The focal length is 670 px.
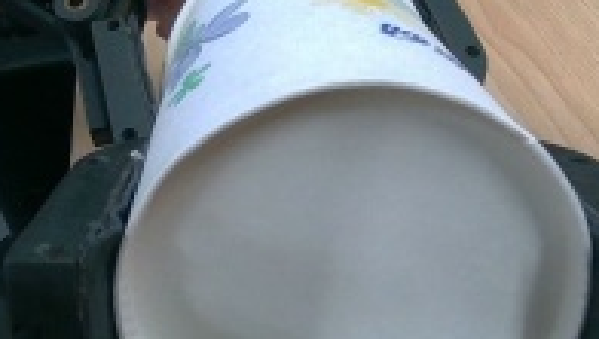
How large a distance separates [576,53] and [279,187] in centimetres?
29.3

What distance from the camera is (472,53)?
0.149 metres

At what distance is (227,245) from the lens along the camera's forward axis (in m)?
0.072

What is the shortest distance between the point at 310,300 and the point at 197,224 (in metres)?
0.016

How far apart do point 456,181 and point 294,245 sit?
0.74 inches

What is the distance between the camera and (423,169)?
71 mm

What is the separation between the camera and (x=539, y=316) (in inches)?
3.09

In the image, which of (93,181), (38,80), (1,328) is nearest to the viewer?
(1,328)

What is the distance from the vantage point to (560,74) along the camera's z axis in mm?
314

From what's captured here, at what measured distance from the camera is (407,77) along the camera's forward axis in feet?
0.222

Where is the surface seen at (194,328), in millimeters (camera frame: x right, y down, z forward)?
(-12, 18, 76)

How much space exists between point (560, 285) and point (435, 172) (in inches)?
0.83

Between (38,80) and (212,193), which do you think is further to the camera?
(38,80)

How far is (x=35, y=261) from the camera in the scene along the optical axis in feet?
0.219

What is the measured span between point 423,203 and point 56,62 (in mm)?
387

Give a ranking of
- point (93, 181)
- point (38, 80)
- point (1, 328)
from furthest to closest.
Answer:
point (38, 80) → point (93, 181) → point (1, 328)

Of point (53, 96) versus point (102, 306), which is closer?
point (102, 306)

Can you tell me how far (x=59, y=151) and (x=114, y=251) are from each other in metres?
0.426

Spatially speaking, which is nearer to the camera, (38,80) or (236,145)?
(236,145)

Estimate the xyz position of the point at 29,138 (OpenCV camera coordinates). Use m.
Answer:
(-0.190, -0.021, 0.457)

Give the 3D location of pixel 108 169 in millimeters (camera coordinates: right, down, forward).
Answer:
(-26, 0, 90)

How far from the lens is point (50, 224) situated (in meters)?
0.075

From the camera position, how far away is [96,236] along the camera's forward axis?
0.073 meters
